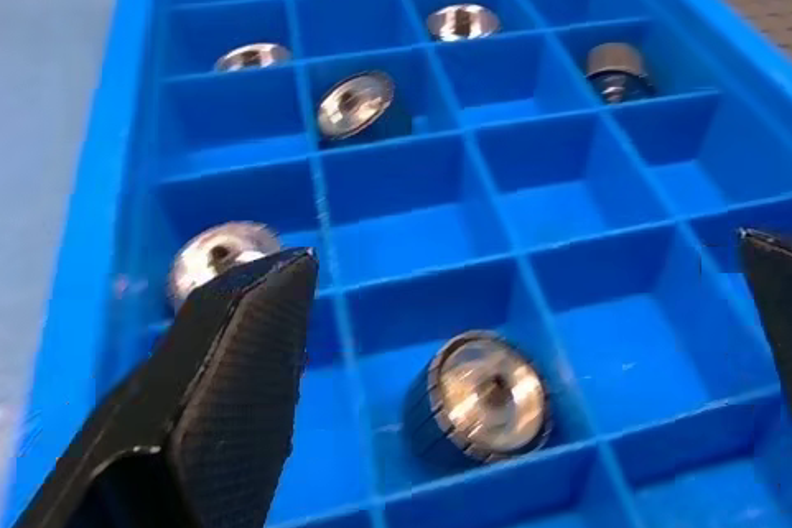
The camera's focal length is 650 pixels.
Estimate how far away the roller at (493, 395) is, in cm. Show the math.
Real span ≈ 3.7 cm
Opposite edges: (406, 405), (547, 389)
Apparent span = √((547 - 406)² + (405 - 389)²) = 142 px
Depth = focal length · real span / apparent span = 650 · 3.7 / 142 = 16.9 cm
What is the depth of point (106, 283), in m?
0.15
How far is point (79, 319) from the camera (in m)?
0.14
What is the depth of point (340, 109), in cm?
24.2
